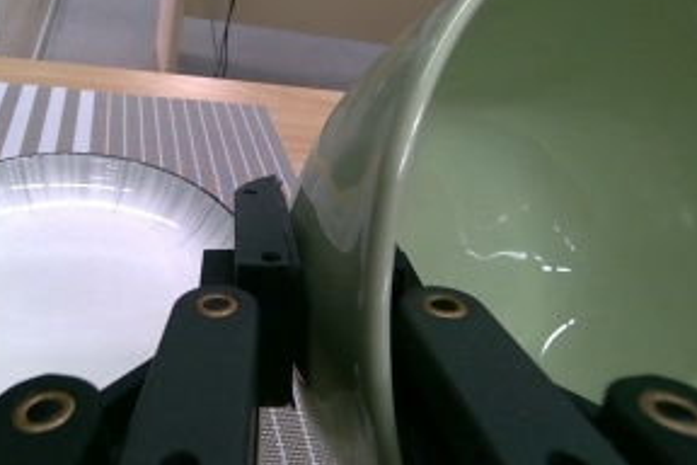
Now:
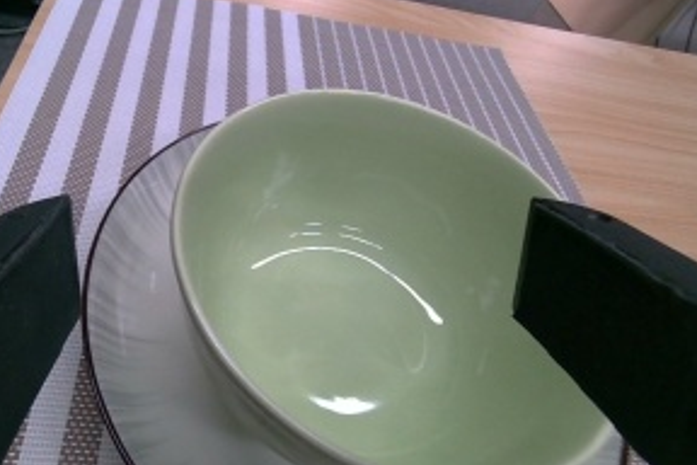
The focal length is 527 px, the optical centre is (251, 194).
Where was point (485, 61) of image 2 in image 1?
[250, 115]
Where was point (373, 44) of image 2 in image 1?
[157, 109]
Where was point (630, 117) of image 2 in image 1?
hidden
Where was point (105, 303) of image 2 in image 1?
out of view
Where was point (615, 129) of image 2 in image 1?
hidden
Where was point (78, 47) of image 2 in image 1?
out of view
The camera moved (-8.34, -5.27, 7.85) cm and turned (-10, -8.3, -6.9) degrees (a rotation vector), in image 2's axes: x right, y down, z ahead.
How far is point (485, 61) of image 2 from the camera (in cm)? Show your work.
Same point in image 1: (250, 115)
Lens distortion: small
Corrected for the turn = (250, 115) rotated by (10, 8.3, 6.9) degrees = (344, 21)
Disparity in x = 344 - 485 = -141 px
Pixels from centre = 344 - 251 = 93 px
Depth = (focal length * move right - pixels from centre * move ahead) / disparity = (527 * (-8.34) - 93 * 7.85) / (-141) = (-4395.18 - 730.05) / (-141) = -5125.23 / (-141) = 36.3 cm
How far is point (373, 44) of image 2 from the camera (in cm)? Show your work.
Same point in image 1: (157, 109)
Lens distortion: small
Corrected for the turn = (157, 109) rotated by (10, 8.3, 6.9) degrees = (249, 6)
Disparity in x = 249 - 373 = -124 px
Pixels from centre = 249 - 251 = -2 px
Depth = (focal length * move right - pixels from centre * move ahead) / disparity = (527 * (-8.34) - (-2) * 7.85) / (-124) = (-4395.18 - (-15.7)) / (-124) = -4379.48 / (-124) = 35.3 cm
